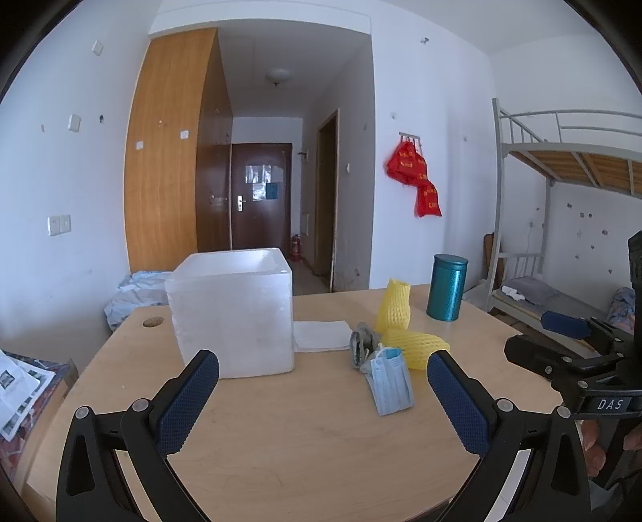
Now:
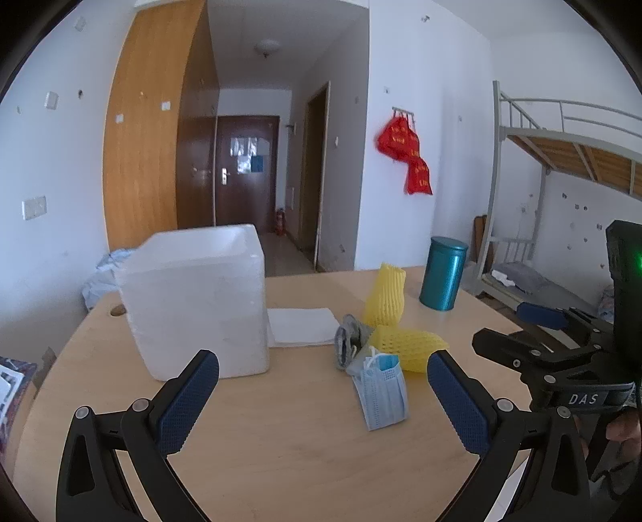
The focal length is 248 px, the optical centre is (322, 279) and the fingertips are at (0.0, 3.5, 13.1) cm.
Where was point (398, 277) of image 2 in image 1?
[403, 289]
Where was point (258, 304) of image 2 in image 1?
[287, 312]
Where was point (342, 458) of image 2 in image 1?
[357, 437]
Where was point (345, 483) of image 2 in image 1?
[360, 457]
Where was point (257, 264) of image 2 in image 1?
[286, 277]
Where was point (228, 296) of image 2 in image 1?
[263, 304]
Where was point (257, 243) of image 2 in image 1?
[284, 262]
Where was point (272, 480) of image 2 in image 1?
[297, 454]
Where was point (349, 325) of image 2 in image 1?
[362, 329]
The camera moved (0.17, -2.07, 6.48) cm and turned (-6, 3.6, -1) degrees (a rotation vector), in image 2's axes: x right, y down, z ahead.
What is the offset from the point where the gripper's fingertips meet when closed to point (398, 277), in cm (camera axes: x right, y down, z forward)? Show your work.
In image 1: (403, 289)
Lens distortion: too large to triangulate
Depth ≈ 37.0 cm
Right of the camera ≈ 11.7 cm
Down from the camera ≈ -0.3 cm
From the fingertips = (right, down, depth) - fingertips = (11.7, -0.3, 37.0) - (0.0, 3.5, 13.1) = (11.7, -3.8, 23.9) cm
Would closing now pinch that exact spot? no
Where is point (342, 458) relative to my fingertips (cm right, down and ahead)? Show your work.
In image 1: (357, 437)
Lens distortion: too large to triangulate
Depth ≈ 20.0 cm
Right of the camera ≈ 2.0 cm
Down from the camera ≈ 18.0 cm
From the fingertips = (right, down, depth) - fingertips = (2.0, 18.0, 20.0) - (0.0, 3.5, 13.1) = (2.0, 14.5, 6.9) cm
Would closing now pinch that exact spot? no
